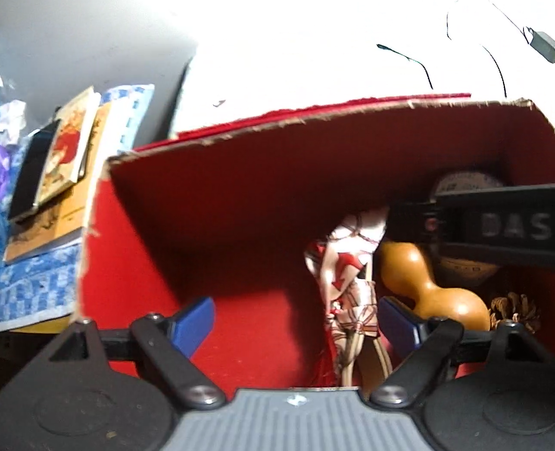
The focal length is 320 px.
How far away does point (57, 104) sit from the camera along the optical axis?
0.552 meters

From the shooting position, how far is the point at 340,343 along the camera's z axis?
0.184 m

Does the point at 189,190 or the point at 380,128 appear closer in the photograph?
the point at 380,128

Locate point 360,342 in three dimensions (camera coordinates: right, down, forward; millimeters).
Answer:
(50, 72, 183)

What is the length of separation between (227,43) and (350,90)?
260 millimetres

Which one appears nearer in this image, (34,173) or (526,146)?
(526,146)

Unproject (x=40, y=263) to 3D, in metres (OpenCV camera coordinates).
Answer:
(-0.298, 0.047, 0.319)

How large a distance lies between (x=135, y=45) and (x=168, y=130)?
0.219m

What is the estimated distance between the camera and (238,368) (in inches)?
8.97

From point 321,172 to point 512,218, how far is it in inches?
6.20

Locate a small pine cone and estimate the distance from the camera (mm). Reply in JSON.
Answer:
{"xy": [512, 309], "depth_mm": 180}

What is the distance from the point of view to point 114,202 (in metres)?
0.185

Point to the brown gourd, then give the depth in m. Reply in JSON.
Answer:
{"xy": [426, 286], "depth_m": 0.203}

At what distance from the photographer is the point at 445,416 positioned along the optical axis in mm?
49

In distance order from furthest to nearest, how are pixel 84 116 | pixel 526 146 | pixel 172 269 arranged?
1. pixel 84 116
2. pixel 172 269
3. pixel 526 146

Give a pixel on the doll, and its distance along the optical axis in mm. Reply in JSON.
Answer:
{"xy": [347, 281], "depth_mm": 206}

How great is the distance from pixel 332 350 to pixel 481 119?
0.180 m

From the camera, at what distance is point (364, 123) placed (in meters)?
0.178

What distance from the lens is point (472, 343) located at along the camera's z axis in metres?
0.081

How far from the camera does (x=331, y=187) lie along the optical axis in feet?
0.729
